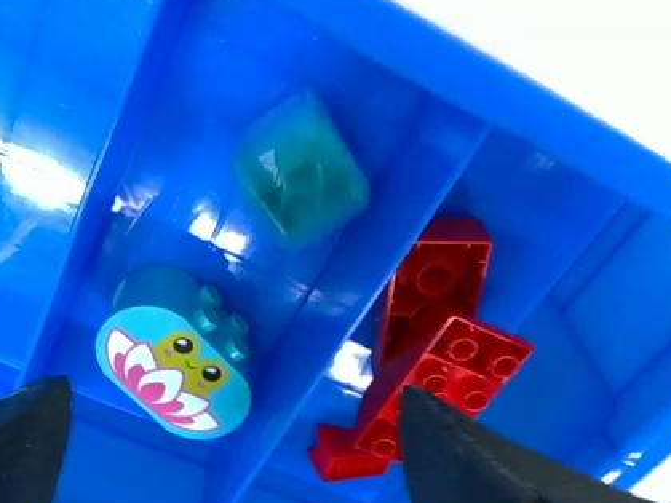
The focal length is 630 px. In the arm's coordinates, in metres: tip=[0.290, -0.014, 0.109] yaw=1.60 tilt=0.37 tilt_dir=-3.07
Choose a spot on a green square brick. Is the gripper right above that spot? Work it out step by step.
Green square brick: at (296, 165)
Going straight down, the gripper lands at: (245, 248)
Offset right in the picture ≈ 0.016 m
Offset up in the picture ≈ 0.037 m
Picture right, in the arm's axes = (cos(yaw), sin(yaw)) = (cos(1.60), sin(1.60)) = (-0.029, 1.000)
Picture up, in the arm's axes = (-sin(yaw), cos(yaw)) = (-1.000, -0.029)
Move = offset right · picture right + offset up · picture up = 0.016 · (-0.029, 1.000) + 0.037 · (-1.000, -0.029) = (-0.037, 0.015) m
New position = tip + move = (0.290, -0.014) + (-0.037, 0.015) = (0.253, 0.001) m
Distance to move = √((-0.037)² + 0.015²) = 0.040 m
Lined up (within 0.02 m)? 0.040 ≥ 0.02, so no
